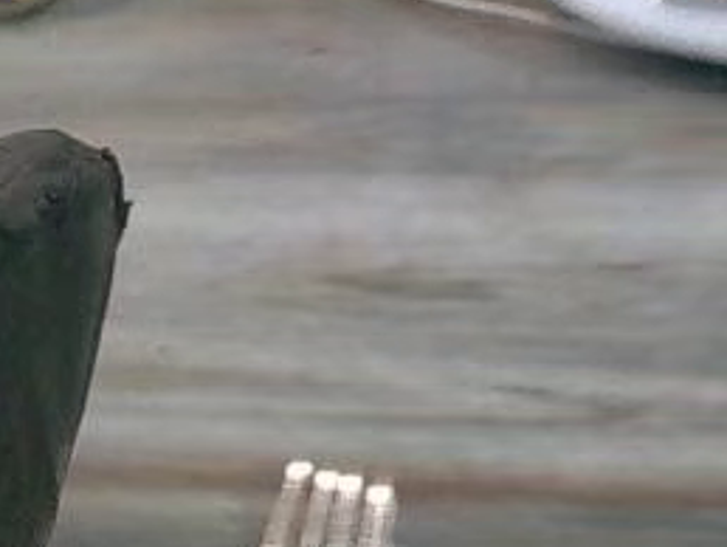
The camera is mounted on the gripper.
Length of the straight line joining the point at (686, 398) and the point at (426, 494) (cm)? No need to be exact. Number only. 7
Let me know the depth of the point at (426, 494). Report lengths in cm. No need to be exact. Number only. 23
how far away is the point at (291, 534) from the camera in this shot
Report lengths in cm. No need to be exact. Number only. 22
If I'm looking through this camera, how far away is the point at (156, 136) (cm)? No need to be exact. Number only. 37
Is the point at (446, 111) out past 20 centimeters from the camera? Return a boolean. true
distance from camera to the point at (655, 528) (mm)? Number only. 226
